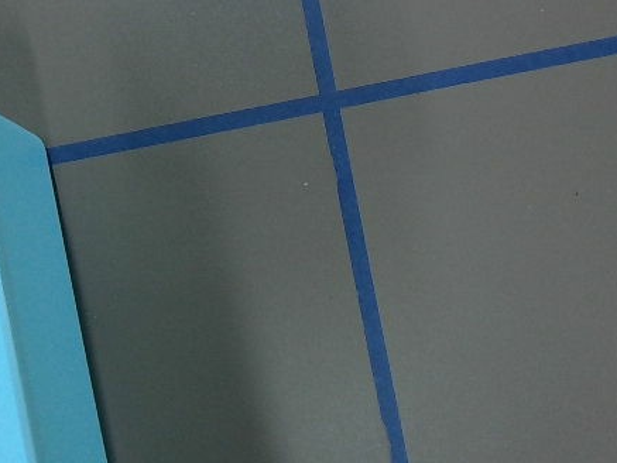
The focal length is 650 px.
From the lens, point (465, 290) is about 0.376m away.
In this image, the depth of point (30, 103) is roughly 0.371m.
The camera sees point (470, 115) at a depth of 0.373m.
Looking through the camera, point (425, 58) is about 0.372m away.
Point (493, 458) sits 0.380m from the camera.
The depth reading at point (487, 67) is 0.372m.
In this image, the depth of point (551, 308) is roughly 0.377m.
